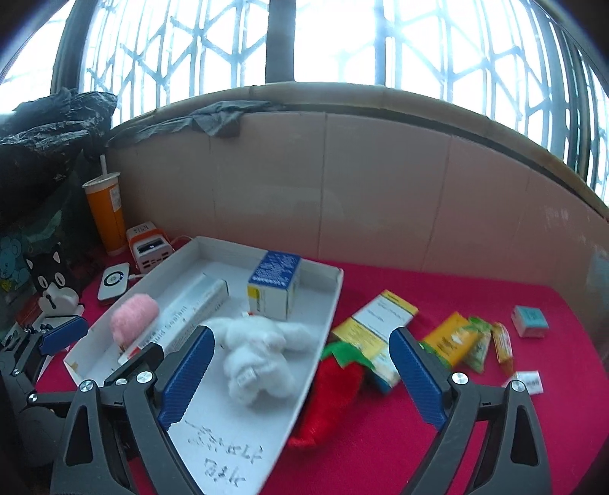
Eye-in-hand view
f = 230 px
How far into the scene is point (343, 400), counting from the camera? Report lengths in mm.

175 mm

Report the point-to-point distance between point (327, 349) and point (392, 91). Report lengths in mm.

380 mm

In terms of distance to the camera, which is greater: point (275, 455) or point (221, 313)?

Point (221, 313)

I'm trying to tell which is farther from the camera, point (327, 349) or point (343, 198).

Point (343, 198)

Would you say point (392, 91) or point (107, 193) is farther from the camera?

Point (107, 193)

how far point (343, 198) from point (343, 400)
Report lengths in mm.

292 mm

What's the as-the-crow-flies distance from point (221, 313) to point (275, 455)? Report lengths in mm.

201 mm

